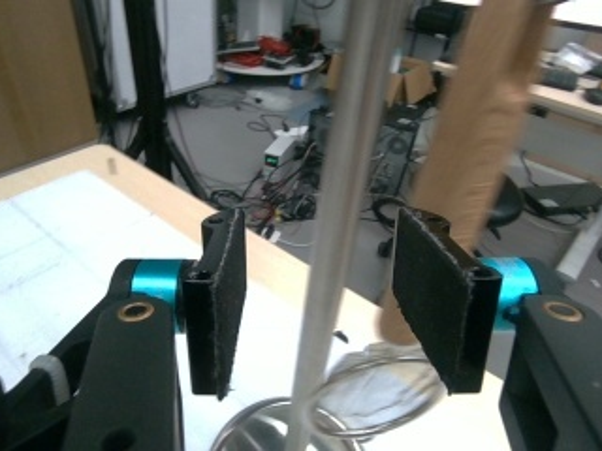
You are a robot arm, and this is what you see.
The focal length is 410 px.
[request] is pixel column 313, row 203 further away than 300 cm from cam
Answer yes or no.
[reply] No
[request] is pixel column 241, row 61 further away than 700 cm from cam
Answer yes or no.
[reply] No
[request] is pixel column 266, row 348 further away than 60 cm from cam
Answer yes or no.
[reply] No
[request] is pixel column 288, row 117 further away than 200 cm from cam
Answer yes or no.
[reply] Yes
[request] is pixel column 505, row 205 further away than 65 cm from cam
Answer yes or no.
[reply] Yes
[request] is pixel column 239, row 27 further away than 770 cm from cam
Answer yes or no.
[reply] No
